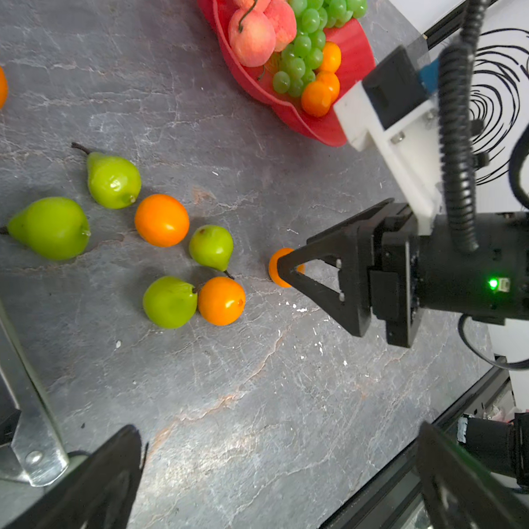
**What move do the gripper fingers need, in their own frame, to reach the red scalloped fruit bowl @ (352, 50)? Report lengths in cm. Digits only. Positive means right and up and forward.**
9.0, 14.7, 37.6

